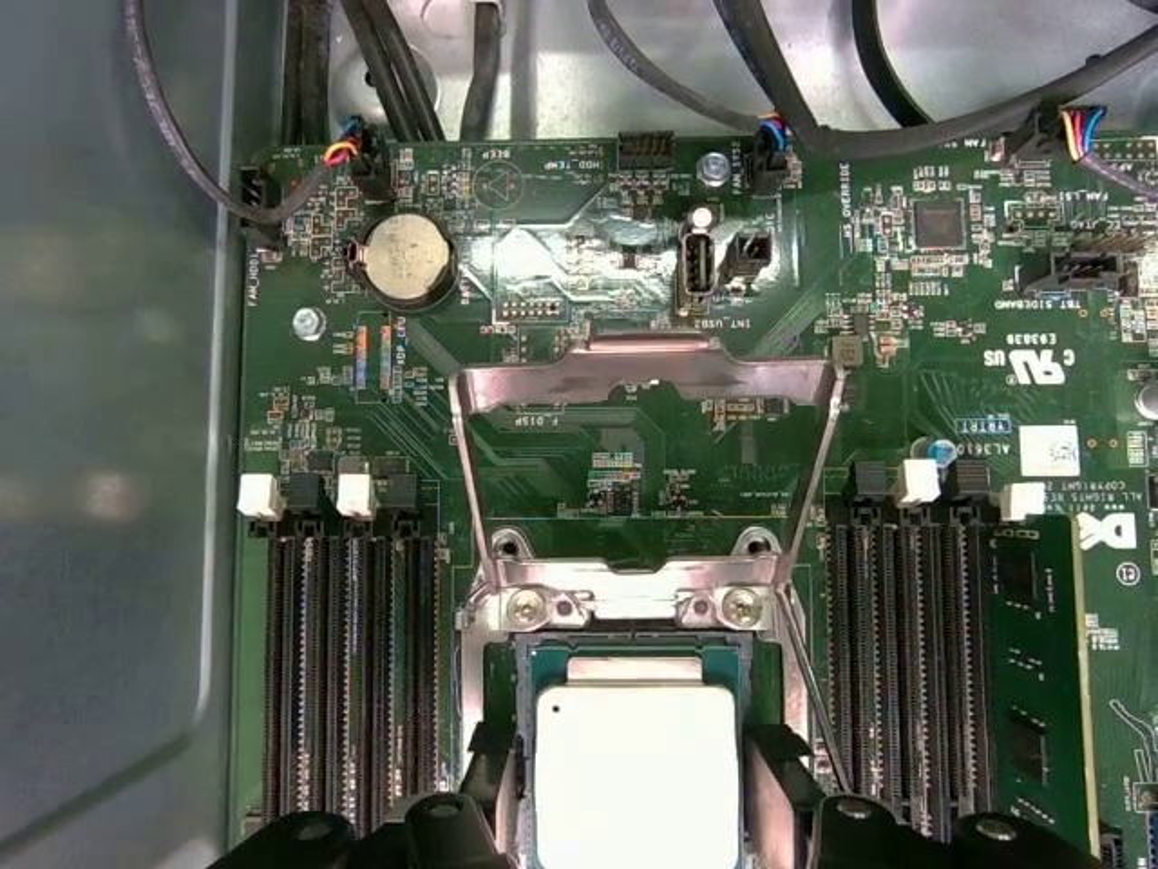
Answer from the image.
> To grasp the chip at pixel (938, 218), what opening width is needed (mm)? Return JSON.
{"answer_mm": 11}
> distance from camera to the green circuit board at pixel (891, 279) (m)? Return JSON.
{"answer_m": 0.164}
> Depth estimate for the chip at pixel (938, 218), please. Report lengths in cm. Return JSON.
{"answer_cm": 16.5}
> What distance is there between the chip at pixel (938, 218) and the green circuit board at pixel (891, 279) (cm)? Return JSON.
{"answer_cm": 1.8}
